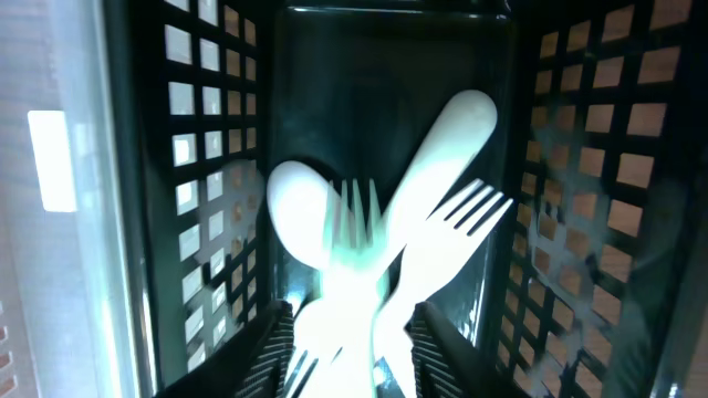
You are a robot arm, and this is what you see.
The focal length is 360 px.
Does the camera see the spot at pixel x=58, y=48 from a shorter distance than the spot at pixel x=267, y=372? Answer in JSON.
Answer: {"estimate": false}
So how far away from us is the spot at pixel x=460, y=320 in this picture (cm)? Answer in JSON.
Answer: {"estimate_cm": 16.9}
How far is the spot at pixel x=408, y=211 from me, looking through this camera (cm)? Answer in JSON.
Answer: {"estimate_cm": 14.9}
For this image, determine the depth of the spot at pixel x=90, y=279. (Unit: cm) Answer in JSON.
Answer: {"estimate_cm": 17.6}
